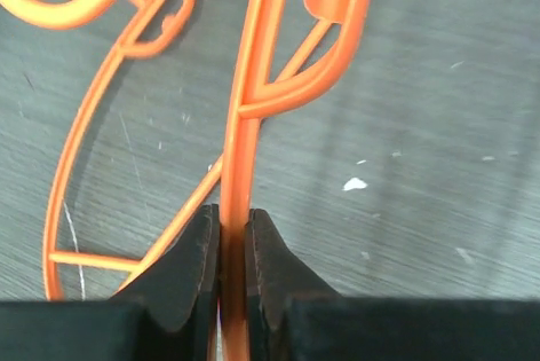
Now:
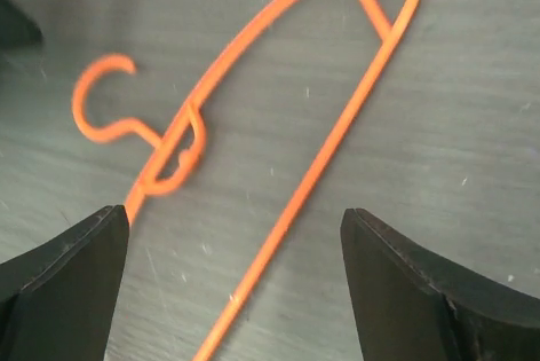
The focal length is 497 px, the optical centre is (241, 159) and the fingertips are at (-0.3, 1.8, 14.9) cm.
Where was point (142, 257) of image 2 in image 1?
[115, 124]
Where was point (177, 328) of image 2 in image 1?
[151, 196]
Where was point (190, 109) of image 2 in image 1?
out of view
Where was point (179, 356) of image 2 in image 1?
[151, 224]
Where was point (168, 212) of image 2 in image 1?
[146, 78]
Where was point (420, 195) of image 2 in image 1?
[413, 75]
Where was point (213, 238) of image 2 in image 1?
[194, 108]
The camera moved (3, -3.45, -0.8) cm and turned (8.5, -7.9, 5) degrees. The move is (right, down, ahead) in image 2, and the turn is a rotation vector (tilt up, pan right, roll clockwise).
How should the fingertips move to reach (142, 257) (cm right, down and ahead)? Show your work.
Same point in image 1: (115, 124)
Lens distortion: small
With the camera's turn undone = (115, 124) rotated by (-8.5, 7.9, -5) degrees = (186, 206)
Parallax in y = 206 - 257 = -51 px
Pixels from centre = 206 - 159 = 47 px
Depth = (focal length * move down - pixels from centre * move ahead) / parallax = (497 * (-3.45) - 47 * (-0.8)) / (-51) = (-1714.65 - (-37.6)) / (-51) = -1677.05 / (-51) = 32.9 cm
Right of the camera = (x - centre x) * depth / focal length = (142 - 241) * 32.9 / 497 = -6.6 cm
Down from the camera = (y - centre y) * depth / focal length = (257 - 159) * 32.9 / 497 = 6.5 cm
Offset = (right, down, depth) - fingertips = (-6.6, 6.5, 32.9) - (-0.3, 1.8, 14.9) = (-6.3, 4.7, 18.0) cm
Between the fingers? no
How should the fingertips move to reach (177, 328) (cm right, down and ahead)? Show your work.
Same point in image 1: (151, 196)
Lens distortion: small
With the camera's turn undone = (151, 196) rotated by (-8.5, 7.9, -5) degrees = (226, 275)
Parallax in y = 275 - 328 = -53 px
Pixels from centre = 275 - 159 = 116 px
Depth = (focal length * move down - pixels from centre * move ahead) / parallax = (497 * (-3.45) - 116 * (-0.8)) / (-53) = (-1714.65 - (-92.8)) / (-53) = -1621.85 / (-53) = 30.6 cm
Right of the camera = (x - centre x) * depth / focal length = (177 - 241) * 30.6 / 497 = -3.9 cm
Down from the camera = (y - centre y) * depth / focal length = (328 - 159) * 30.6 / 497 = 10.4 cm
Offset = (right, down, depth) - fingertips = (-3.9, 10.4, 30.6) - (-0.3, 1.8, 14.9) = (-3.6, 8.6, 15.7) cm
Between the fingers? no
